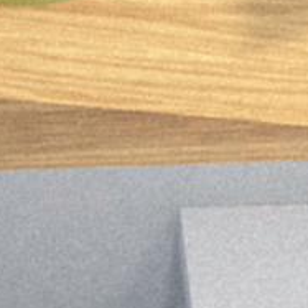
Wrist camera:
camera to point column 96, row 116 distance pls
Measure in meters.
around 0.404m
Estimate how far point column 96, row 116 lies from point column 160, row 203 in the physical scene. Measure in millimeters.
around 1458mm
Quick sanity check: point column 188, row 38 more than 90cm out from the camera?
no
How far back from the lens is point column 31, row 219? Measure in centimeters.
around 187.5cm
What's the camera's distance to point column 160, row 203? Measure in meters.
around 1.854m
